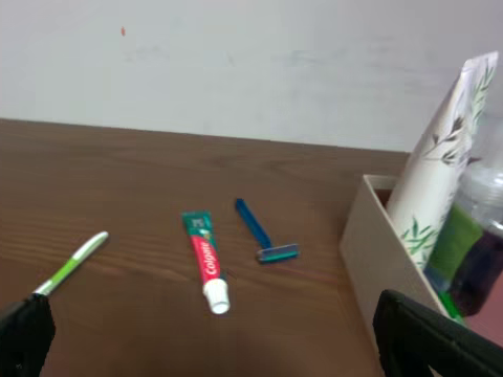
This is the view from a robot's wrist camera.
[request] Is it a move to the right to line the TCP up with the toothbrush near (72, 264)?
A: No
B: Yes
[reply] A
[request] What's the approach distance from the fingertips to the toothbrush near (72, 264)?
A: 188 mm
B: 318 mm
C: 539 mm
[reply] A
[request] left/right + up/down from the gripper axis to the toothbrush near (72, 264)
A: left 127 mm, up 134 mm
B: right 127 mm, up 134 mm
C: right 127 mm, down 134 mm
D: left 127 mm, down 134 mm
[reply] D
